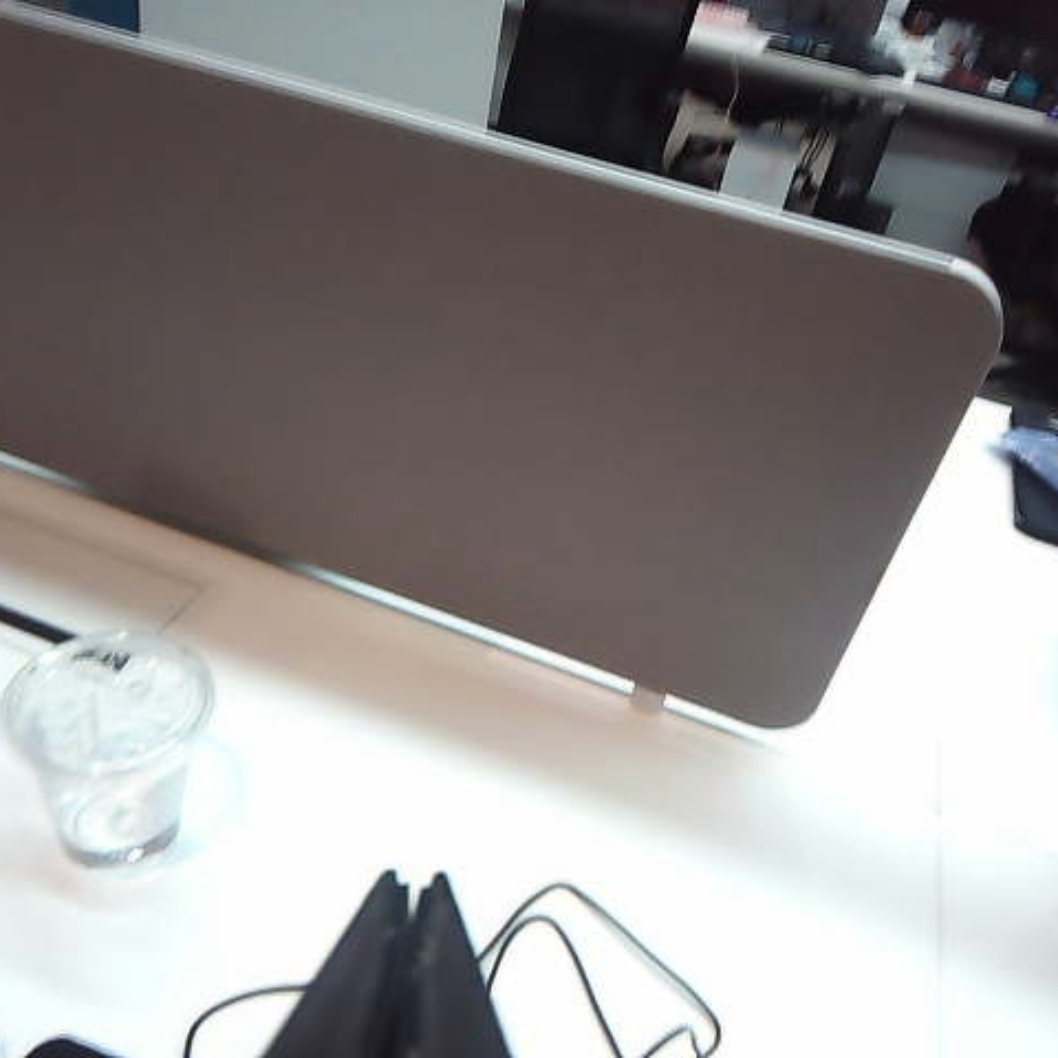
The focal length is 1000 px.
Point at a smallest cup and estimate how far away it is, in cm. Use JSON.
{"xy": [109, 748], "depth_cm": 46.4}
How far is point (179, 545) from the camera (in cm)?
75.1
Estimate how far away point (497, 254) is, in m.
0.534
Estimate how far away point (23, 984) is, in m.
0.473
